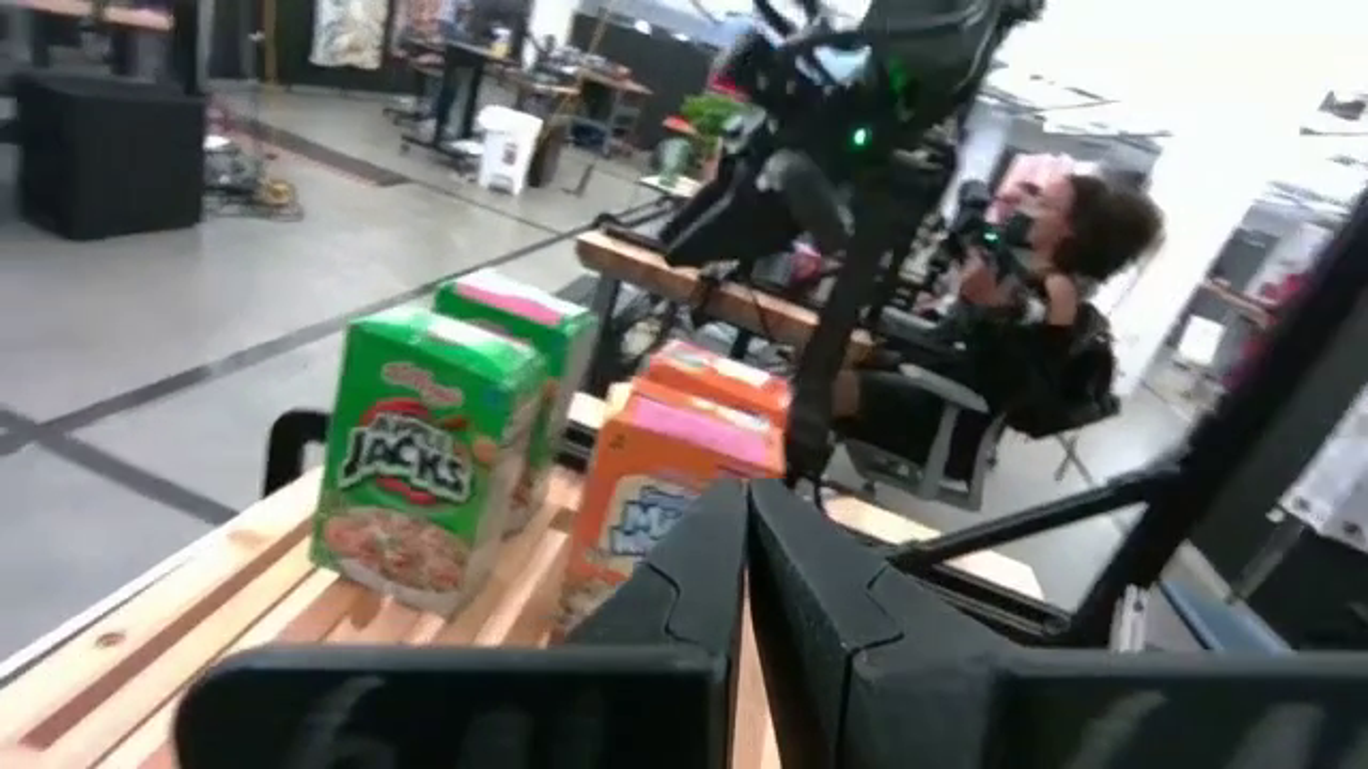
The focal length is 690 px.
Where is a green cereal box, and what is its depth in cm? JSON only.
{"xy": [443, 381], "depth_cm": 27.4}
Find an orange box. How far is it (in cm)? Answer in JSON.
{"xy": [691, 370], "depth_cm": 33.2}
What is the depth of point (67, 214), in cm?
266.9
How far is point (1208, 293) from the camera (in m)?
3.934
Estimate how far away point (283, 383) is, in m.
2.228
